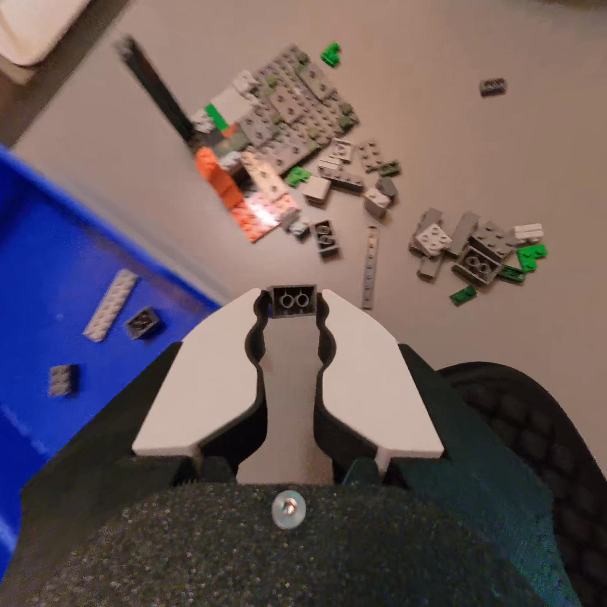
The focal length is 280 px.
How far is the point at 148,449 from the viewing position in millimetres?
59

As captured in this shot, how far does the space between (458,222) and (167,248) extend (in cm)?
23.1

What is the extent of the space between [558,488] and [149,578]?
21.6 cm

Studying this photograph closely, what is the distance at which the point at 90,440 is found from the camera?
60 mm

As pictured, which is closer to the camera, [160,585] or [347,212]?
[160,585]

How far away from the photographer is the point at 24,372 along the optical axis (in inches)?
9.55

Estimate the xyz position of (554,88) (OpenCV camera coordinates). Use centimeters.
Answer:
(18.3, -15.7, 22.0)

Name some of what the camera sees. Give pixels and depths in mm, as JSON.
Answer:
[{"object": "small dark grey brick", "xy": [293, 301], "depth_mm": 147}, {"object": "table", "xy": [468, 84], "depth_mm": 230}, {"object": "blue bin", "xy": [28, 231], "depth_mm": 267}, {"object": "long pale plate", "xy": [110, 304], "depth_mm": 241}]

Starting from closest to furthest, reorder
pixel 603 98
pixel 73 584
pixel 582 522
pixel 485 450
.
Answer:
pixel 73 584, pixel 485 450, pixel 582 522, pixel 603 98

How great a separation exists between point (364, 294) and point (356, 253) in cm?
3.3

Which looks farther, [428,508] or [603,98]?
[603,98]

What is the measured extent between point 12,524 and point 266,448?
170 mm

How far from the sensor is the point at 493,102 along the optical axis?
8.85 inches

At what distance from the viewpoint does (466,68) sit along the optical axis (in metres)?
0.232

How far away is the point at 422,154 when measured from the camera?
226mm

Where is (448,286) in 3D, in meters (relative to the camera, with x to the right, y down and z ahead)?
(0.103, -0.012, 0.208)

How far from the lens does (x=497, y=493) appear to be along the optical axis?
55 mm

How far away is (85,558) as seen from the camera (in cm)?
4.1
